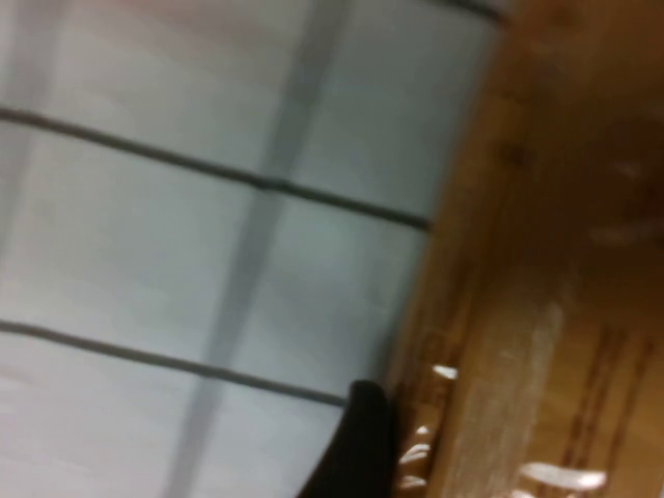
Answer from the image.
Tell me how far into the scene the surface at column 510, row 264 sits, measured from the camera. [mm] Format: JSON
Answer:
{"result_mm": 112}
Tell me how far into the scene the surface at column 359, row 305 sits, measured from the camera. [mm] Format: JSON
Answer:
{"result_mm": 128}
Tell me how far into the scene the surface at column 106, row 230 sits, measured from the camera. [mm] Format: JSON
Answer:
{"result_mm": 125}
